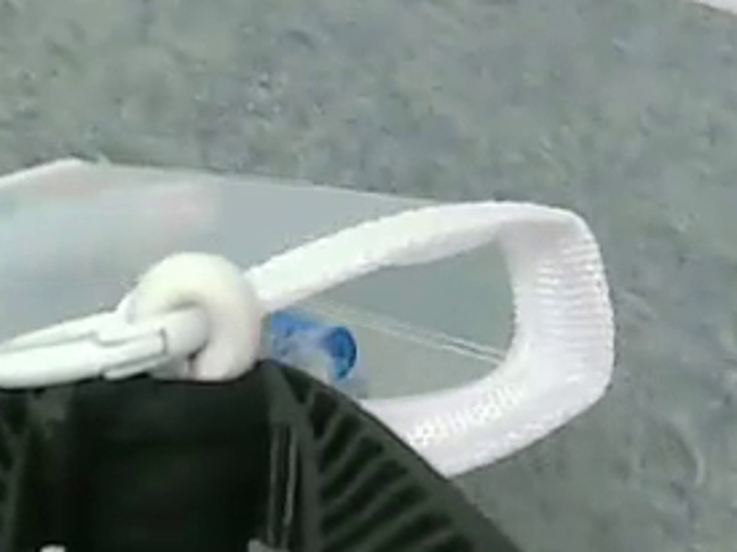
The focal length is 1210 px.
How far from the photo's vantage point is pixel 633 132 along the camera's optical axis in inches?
17.82

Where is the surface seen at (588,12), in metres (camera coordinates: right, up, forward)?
(0.089, 0.107, 0.491)

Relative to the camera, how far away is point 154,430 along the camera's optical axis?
11.7 cm

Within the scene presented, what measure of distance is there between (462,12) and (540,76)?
0.133ft

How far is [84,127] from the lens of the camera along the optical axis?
376 millimetres

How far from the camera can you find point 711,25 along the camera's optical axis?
509 millimetres

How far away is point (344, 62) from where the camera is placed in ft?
1.413

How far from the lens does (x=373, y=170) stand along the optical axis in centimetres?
40.1

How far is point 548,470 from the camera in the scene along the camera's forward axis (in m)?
0.352

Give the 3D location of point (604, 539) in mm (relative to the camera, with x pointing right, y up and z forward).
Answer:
(63, -71, 344)

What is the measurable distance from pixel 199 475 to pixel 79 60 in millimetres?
300

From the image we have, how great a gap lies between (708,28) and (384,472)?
43.6 cm

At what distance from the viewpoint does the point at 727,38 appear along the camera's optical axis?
1.660 feet

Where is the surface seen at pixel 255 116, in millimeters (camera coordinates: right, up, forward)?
(-38, 53, 401)

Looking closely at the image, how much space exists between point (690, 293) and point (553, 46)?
0.382 feet

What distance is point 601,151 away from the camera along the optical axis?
0.441 meters
